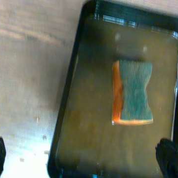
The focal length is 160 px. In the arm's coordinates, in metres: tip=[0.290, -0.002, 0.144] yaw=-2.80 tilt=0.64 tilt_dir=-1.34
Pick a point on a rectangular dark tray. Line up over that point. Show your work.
Rectangular dark tray: at (70, 99)
Spot straight below the gripper: (71, 129)
Error right in the image: about -0.003 m
Error up in the image: about 0.047 m
Image right, in the arm's axes = (cos(yaw), sin(yaw)) = (cos(-2.80), sin(-2.80)) = (-0.942, -0.335)
Image up, in the arm's axes = (-sin(yaw), cos(yaw)) = (0.335, -0.942)
Move = error right * image right + error up * image up = -0.003 * (-0.942, -0.335) + 0.047 * (0.335, -0.942) = (0.019, -0.043) m
Goal = tip + move = (0.290, -0.002) + (0.019, -0.043) = (0.309, -0.045) m
Length of the move = sqrt(0.019^2 + (-0.043)^2) = 0.047 m
Lined up already (within 0.02 m)? 0.047 >= 0.02, so no
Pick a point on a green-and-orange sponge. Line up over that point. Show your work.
Green-and-orange sponge: at (132, 92)
Spot straight below the gripper: (71, 129)
Error right in the image: about 0.086 m
Error up in the image: about 0.056 m
Image right, in the arm's axes = (cos(yaw), sin(yaw)) = (cos(-2.80), sin(-2.80)) = (-0.942, -0.335)
Image up, in the arm's axes = (-sin(yaw), cos(yaw)) = (0.335, -0.942)
Move = error right * image right + error up * image up = 0.086 * (-0.942, -0.335) + 0.056 * (0.335, -0.942) = (-0.062, -0.082) m
Goal = tip + move = (0.290, -0.002) + (-0.062, -0.082) = (0.228, -0.084) m
Length of the move = sqrt((-0.062)^2 + (-0.082)^2) = 0.103 m
Lined up already (within 0.02 m)? 0.103 >= 0.02, so no
